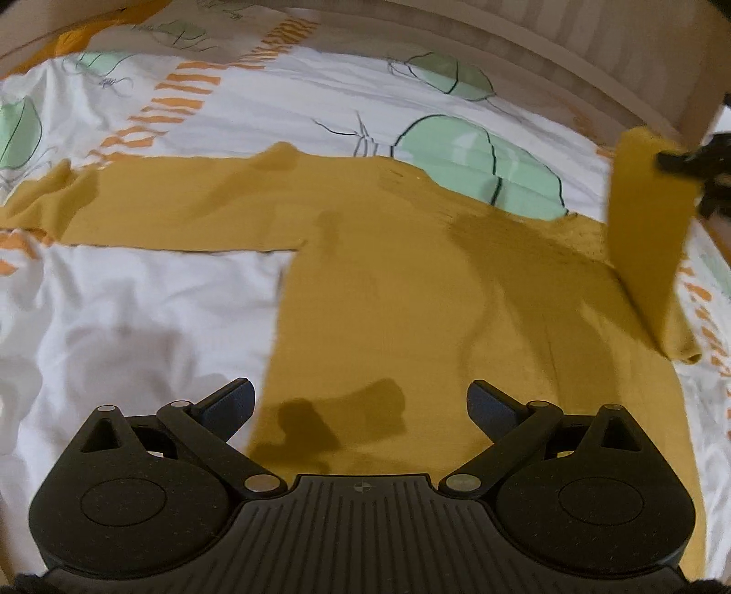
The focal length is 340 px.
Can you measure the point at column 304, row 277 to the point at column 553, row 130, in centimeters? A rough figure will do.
Best guess: 67cm.

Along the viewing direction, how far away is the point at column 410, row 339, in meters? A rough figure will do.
Maybe 0.20m.

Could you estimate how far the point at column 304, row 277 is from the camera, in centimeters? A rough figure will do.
Approximately 21cm.

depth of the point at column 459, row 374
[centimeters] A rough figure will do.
The depth is 19cm.

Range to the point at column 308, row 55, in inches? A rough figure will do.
Roughly 22in from the viewpoint.

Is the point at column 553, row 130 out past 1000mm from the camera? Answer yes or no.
No

